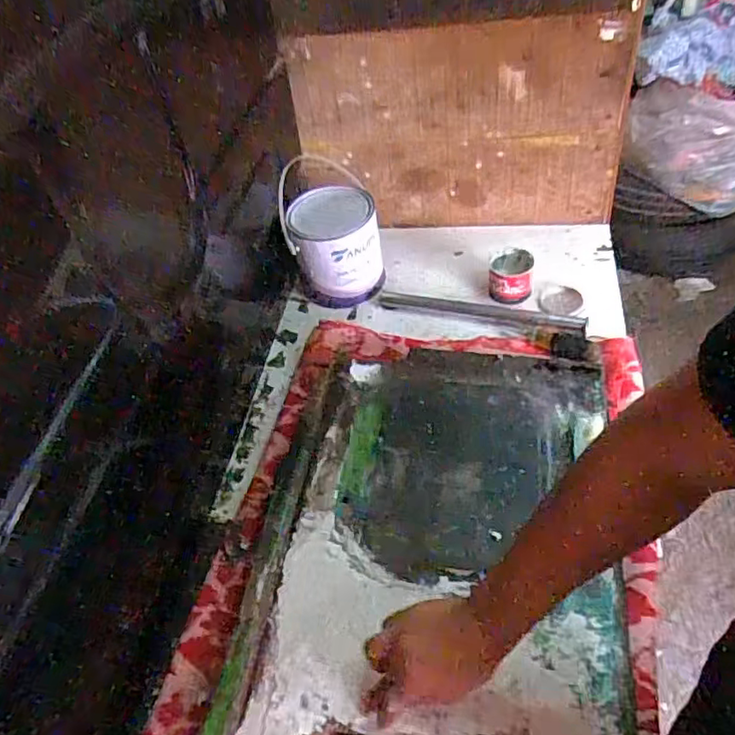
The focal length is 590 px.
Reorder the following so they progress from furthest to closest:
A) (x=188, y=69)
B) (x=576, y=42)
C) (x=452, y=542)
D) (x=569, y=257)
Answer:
1. (x=569, y=257)
2. (x=188, y=69)
3. (x=576, y=42)
4. (x=452, y=542)

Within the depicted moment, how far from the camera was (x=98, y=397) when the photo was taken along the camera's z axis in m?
0.81

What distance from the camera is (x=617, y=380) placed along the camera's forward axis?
0.82m

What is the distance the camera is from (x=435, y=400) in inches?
30.50

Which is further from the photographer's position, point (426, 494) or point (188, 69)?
point (188, 69)

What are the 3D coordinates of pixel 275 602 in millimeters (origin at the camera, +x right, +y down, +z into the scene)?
(-96, 245, 618)

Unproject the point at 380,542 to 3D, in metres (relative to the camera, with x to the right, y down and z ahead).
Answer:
(0.015, 0.195, 0.661)

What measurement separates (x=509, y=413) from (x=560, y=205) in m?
0.48

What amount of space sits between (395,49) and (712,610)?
1215mm

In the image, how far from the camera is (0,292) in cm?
75.7

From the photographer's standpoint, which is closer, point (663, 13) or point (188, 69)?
point (188, 69)

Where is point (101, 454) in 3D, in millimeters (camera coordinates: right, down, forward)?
(-343, 112, 763)

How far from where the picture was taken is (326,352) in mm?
886

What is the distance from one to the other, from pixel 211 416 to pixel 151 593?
0.873 ft

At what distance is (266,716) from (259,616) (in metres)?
0.09

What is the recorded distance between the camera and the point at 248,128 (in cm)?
99.5

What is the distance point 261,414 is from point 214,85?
1.735ft

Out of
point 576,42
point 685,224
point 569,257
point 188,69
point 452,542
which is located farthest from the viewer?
point 685,224

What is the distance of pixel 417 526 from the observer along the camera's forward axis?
0.67 m

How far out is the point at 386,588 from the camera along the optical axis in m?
0.62

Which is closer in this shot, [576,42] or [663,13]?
[576,42]

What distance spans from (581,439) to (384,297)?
417 mm

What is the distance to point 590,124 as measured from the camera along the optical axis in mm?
924
